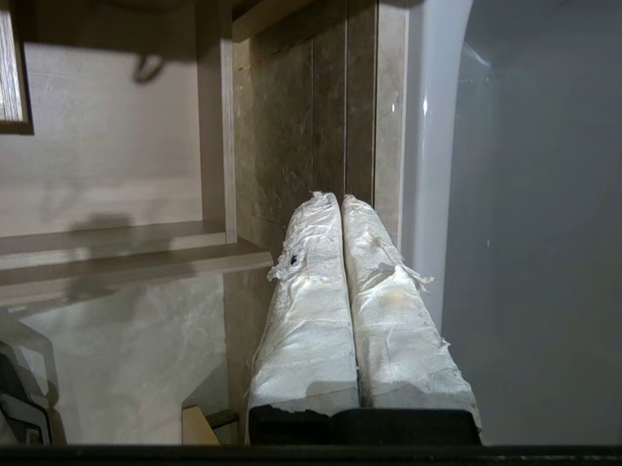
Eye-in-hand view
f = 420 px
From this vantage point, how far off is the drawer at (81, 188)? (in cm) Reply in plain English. The drawer at (81, 188) sits about 63.0 centimetres away.
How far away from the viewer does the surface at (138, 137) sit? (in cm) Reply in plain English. It's about 66.0 centimetres away.
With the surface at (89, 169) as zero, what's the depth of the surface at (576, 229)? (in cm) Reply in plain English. The surface at (576, 229) is 30.7 centimetres farther back.
